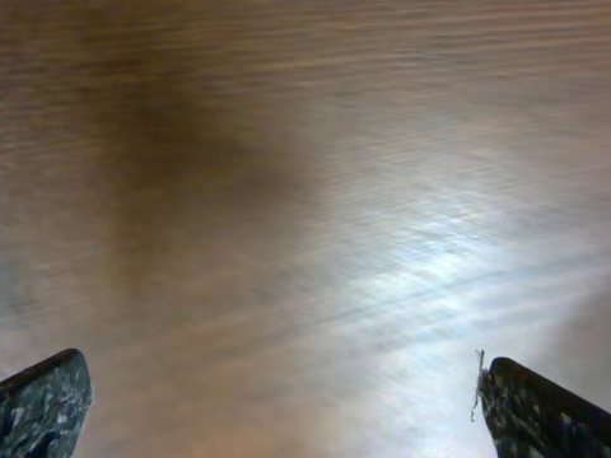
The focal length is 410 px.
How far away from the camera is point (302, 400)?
0.146 m

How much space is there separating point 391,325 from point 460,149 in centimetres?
6.3

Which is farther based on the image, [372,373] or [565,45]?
[372,373]

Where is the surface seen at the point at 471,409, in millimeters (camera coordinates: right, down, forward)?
(73, 79, 182)

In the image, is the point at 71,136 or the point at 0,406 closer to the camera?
the point at 0,406

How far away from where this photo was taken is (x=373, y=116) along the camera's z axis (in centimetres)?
11.2

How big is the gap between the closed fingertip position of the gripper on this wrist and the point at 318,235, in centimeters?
4.2

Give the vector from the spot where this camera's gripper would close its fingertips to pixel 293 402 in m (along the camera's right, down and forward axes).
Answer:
(-0.001, 0.027, 0.050)

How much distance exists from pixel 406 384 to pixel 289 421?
48 mm

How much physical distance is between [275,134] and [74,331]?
0.075 m

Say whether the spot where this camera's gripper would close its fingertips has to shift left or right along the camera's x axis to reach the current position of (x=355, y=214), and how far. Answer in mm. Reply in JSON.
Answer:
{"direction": "right", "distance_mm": 18}

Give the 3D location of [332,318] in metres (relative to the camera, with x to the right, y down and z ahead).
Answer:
(0.009, 0.029, 0.136)

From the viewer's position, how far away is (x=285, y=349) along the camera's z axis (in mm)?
134

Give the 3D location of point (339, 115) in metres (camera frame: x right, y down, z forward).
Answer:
(0.009, -0.030, 0.109)

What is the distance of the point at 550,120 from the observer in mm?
132

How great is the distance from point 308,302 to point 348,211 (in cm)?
3.1

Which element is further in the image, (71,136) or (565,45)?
(565,45)

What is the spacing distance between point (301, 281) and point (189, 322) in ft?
0.115

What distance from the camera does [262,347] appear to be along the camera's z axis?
0.431 ft

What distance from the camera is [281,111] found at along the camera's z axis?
103 millimetres

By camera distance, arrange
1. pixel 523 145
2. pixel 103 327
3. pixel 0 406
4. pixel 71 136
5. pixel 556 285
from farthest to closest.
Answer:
pixel 556 285 → pixel 523 145 → pixel 103 327 → pixel 71 136 → pixel 0 406

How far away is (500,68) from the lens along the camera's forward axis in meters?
0.118

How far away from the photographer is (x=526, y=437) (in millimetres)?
83

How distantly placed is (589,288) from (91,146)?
191mm

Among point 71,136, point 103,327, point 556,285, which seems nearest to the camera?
point 71,136

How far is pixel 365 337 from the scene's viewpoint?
0.144 meters

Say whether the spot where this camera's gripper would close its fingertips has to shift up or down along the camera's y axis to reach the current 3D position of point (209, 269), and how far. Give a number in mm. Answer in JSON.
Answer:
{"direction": "up", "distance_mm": 23}
